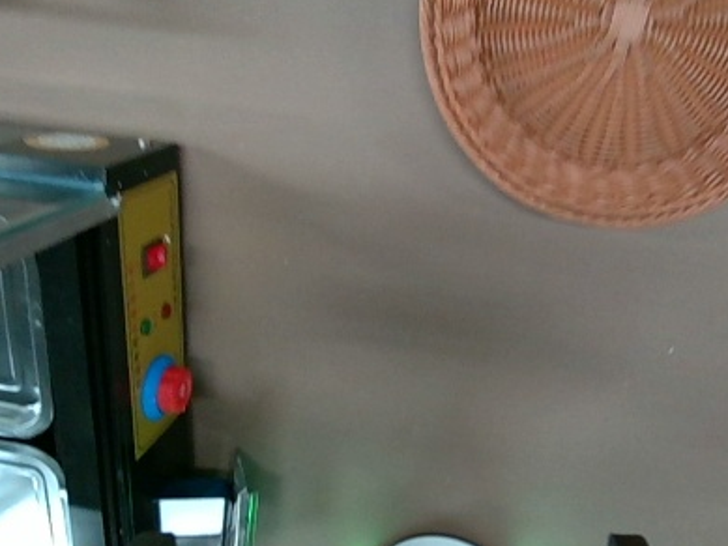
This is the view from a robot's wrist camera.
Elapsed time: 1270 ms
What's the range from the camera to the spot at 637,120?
0.548 m
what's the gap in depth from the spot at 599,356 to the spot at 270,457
0.118 m
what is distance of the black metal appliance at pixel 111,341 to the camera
0.593 m
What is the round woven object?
A wicker basket.
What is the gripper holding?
The gripper doesn't appear to be holding anything.
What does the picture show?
A grey-brown surface with a round woven basket at the upper right and a black appliance with a yellow control panel and clear containers on the left.
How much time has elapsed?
1270 ms
